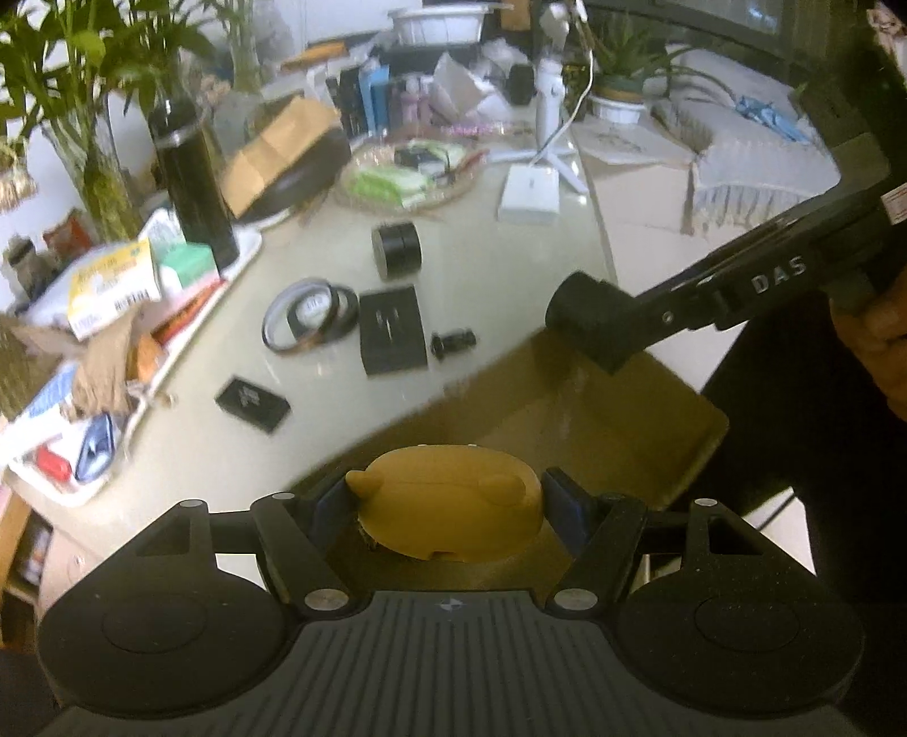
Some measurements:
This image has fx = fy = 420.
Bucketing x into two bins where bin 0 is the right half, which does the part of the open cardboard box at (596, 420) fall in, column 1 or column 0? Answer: column 0
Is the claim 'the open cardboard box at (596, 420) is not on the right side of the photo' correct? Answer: no
